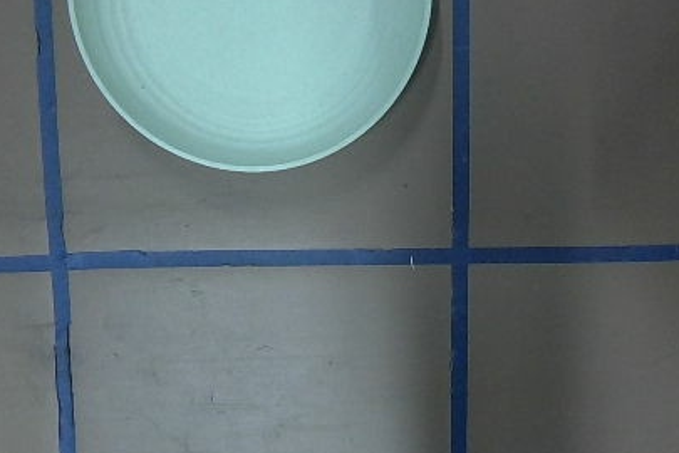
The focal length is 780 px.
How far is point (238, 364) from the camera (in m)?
0.47
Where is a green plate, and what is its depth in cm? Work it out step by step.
Position in the image: (248, 10)
Edges: (69, 16), (430, 16)
Size in pixels = 430 - 69 = 361 px
Actual size ~ 19.9 cm
Depth = focal length * actual size / size in pixels = 780 * 19.9 / 361 = 43.0 cm
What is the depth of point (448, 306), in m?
0.47
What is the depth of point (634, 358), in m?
0.48
